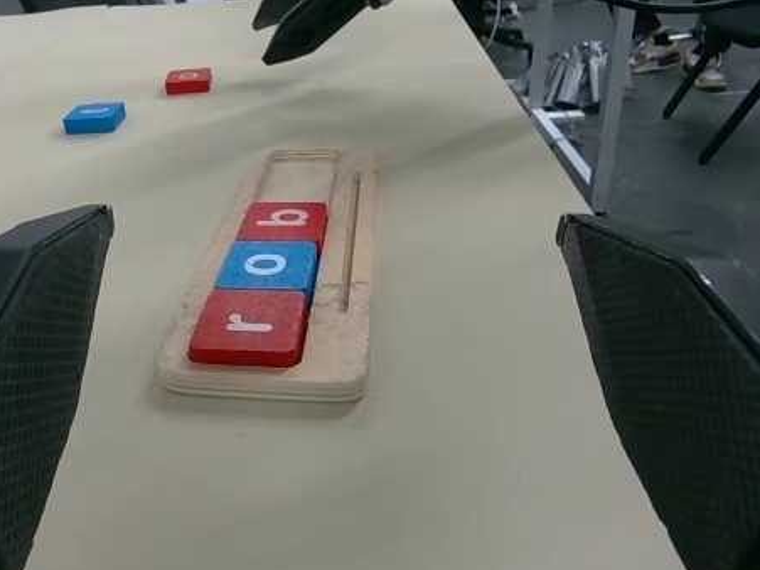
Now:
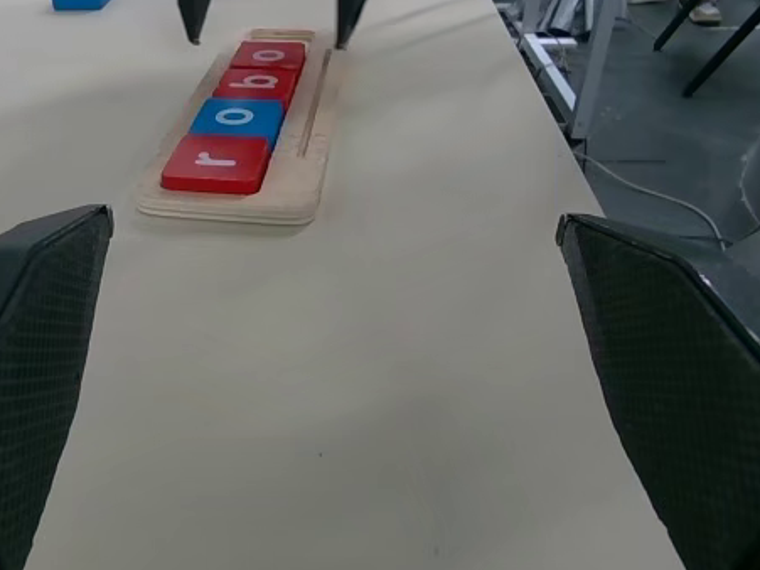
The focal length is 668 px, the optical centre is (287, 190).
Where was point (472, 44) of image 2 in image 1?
[509, 157]
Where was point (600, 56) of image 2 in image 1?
[613, 128]
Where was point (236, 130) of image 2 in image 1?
[268, 282]
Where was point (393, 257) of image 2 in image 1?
[465, 443]
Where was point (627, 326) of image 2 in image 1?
on the gripper
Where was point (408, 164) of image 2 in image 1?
[463, 312]
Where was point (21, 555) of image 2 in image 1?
on the gripper
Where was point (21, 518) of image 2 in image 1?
on the gripper
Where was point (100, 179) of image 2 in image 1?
[117, 346]
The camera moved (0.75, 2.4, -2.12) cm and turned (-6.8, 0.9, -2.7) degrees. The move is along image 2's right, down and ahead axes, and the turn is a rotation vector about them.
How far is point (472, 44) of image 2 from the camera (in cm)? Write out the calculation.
Same point in image 1: (509, 157)
Lens distortion: small
With the camera's turn undone = (509, 157) rotated by (6.8, -0.9, 2.7) degrees = (503, 87)
Parallax in y = 87 - 44 = 43 px
Pixels from centre = 87 - 190 = -103 px
Depth = (focal length × move down - pixels from centre × move ahead) / parallax = (668 × 2.4 - (-103) × (-2.12)) / 43 = (1603.2 - 218.36) / 43 = 1384.84 / 43 = 32.2 cm
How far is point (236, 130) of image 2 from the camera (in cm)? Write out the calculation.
Same point in image 1: (268, 282)
Lens distortion: small
With the camera's turn undone = (268, 282) rotated by (6.8, -0.9, 2.7) degrees = (255, 201)
Parallax in y = 201 - 130 = 71 px
Pixels from centre = 201 - 190 = 11 px
Depth = (focal length × move down - pixels from centre × move ahead) / parallax = (668 × 2.4 - 11 × (-2.12)) / 71 = (1603.2 - (-23.32)) / 71 = 1626.52 / 71 = 22.9 cm
